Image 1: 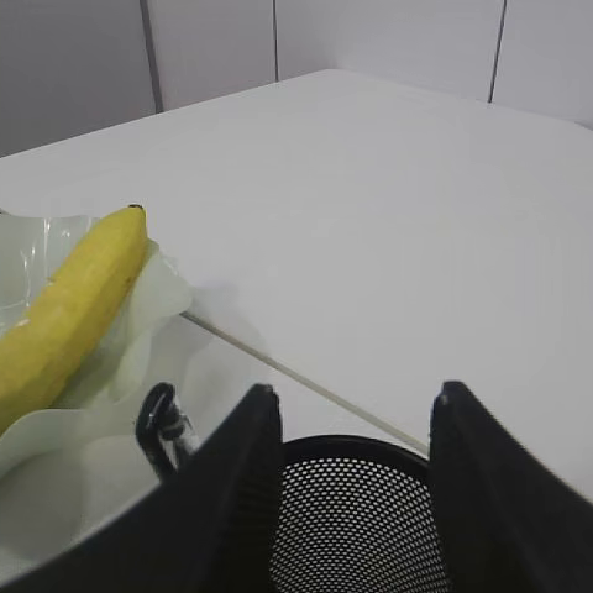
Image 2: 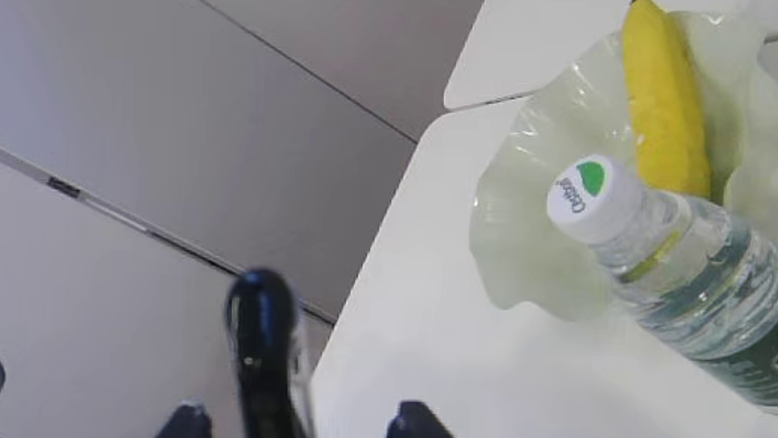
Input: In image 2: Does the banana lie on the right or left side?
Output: right
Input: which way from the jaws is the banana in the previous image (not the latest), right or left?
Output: left
